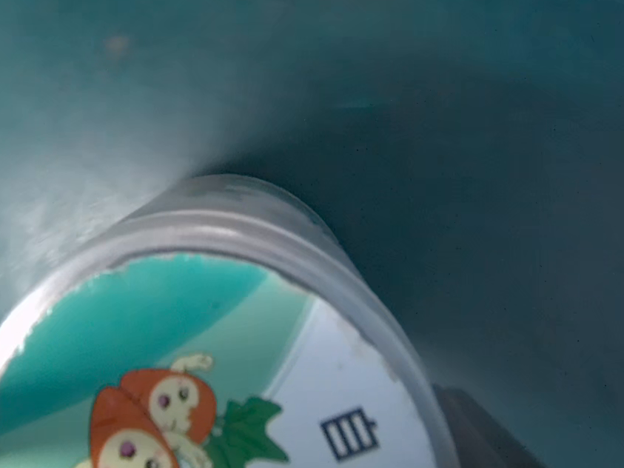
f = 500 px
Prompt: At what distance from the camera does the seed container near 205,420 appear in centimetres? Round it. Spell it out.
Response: eight centimetres

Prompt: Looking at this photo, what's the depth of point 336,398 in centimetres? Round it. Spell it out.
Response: eight centimetres

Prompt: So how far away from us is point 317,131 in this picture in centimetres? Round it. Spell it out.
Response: seventeen centimetres

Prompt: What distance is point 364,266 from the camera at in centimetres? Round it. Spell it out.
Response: eighteen centimetres

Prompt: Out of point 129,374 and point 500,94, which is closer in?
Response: point 129,374

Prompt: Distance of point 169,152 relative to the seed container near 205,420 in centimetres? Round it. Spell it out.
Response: eleven centimetres

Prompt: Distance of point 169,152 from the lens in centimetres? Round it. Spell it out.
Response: seventeen centimetres

